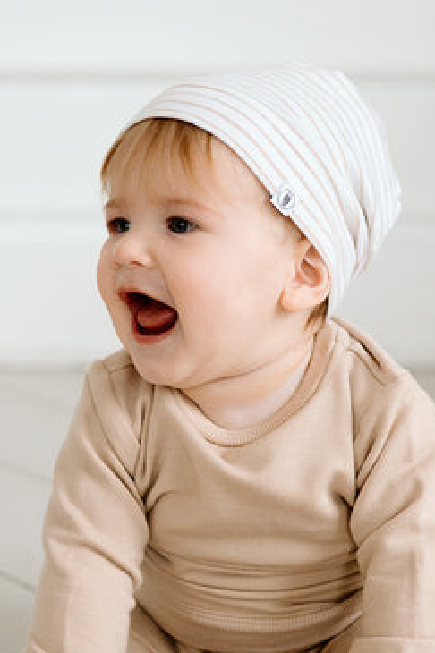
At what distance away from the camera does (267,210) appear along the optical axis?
850 mm

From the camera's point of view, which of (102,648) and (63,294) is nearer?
(102,648)

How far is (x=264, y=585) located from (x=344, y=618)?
0.22 feet

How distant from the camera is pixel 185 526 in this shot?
904 mm

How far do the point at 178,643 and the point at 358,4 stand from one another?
115cm

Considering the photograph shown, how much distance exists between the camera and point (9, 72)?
193cm

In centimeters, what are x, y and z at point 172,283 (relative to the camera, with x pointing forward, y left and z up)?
(83, 3, 3)

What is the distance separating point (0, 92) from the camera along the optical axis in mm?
1939

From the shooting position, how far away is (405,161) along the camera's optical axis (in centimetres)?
193

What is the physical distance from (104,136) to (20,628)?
0.94 metres

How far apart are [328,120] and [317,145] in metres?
0.02

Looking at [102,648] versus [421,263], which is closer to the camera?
[102,648]

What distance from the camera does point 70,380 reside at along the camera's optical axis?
1938 mm

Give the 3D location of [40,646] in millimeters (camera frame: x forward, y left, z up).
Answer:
(870, 112, -203)

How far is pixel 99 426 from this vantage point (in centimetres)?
91

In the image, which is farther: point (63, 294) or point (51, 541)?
point (63, 294)

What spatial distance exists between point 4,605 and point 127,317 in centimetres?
45

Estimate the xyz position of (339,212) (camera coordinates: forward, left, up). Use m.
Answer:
(0.87, -0.08, 0.07)

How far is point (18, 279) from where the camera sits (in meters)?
1.98

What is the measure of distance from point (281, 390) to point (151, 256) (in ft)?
0.46

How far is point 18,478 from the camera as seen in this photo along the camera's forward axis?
5.02 ft
